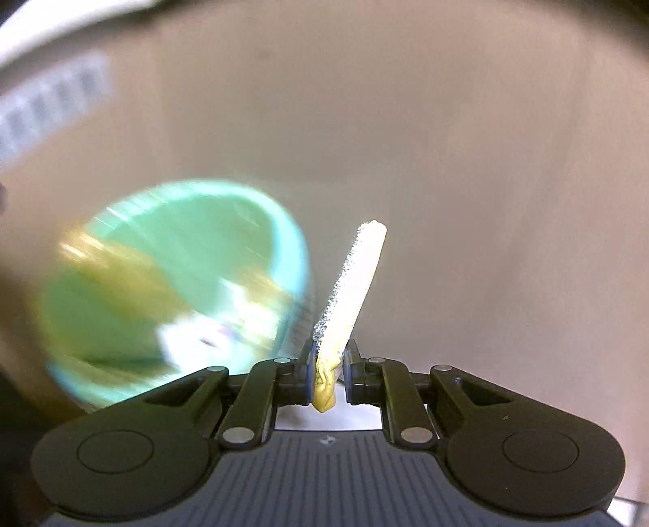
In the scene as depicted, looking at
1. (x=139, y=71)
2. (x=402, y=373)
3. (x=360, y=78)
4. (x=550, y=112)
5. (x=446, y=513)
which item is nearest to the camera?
(x=446, y=513)

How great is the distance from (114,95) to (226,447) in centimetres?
45.7

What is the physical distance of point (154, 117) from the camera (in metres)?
0.356

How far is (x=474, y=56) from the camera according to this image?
0.517 ft

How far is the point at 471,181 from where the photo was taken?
0.700 ft

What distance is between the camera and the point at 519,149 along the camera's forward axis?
0.181 metres

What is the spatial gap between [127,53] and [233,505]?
1.584ft

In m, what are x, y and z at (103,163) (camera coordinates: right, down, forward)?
(-0.325, -0.162, 0.323)

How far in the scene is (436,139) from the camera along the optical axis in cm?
20.9

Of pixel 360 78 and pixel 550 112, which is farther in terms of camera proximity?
pixel 360 78

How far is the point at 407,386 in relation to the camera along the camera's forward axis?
7.9cm

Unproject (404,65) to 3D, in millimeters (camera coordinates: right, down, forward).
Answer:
(57, -162, 186)

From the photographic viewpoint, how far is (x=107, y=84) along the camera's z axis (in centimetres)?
26.2

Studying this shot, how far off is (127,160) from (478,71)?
0.456 meters

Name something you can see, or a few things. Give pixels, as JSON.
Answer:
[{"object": "green bin", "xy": [174, 292]}, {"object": "yellow sponge", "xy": [349, 283]}]

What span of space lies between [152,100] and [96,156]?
0.117 m

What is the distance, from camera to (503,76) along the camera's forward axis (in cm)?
15.6

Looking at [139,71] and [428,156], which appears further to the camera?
[139,71]
